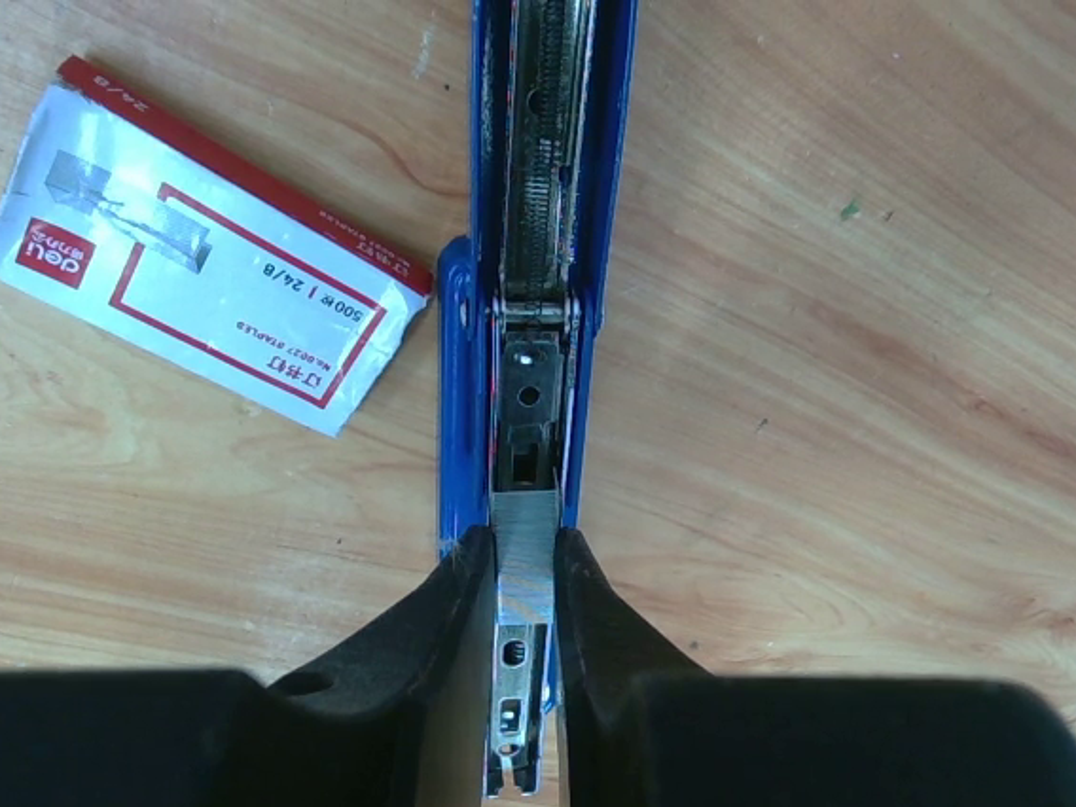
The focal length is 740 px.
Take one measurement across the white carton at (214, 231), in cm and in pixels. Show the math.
Actual size ~ 4.0 cm
Edge pixels: (144, 348), (254, 166)
Size in pixels = sqrt((254 - 144)**2 + (348 - 166)**2) = 213 px
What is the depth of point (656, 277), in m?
0.158
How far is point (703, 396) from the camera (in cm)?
17.8
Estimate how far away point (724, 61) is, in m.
0.136
